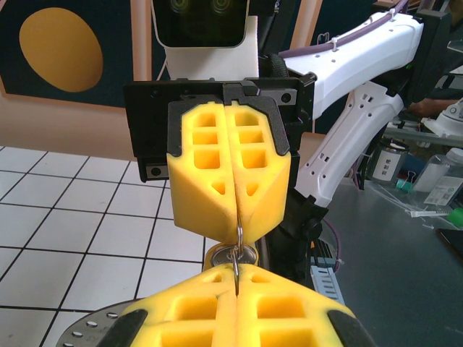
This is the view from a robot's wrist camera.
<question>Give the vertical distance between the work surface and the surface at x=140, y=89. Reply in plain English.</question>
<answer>Its height is 0.364 m.</answer>
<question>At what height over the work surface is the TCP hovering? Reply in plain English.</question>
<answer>The drop is 0.337 m.</answer>
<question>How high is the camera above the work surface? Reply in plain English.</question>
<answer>It's 0.418 m up.</answer>
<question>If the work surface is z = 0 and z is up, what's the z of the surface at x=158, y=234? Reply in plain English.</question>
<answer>Its height is 0.000 m.</answer>
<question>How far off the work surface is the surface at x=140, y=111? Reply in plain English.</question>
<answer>It's 0.352 m up.</answer>
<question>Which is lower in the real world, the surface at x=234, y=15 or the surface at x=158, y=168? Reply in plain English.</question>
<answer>The surface at x=158, y=168 is lower.</answer>
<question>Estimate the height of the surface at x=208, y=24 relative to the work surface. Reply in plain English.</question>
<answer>It's 0.398 m up.</answer>
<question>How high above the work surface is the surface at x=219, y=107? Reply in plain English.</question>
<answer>It's 0.367 m up.</answer>
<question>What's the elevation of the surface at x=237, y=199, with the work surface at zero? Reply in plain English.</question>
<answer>It's 0.354 m up.</answer>
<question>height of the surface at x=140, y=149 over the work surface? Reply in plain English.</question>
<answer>It's 0.329 m up.</answer>
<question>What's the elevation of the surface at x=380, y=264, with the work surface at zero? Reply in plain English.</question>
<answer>Its height is 0.000 m.</answer>
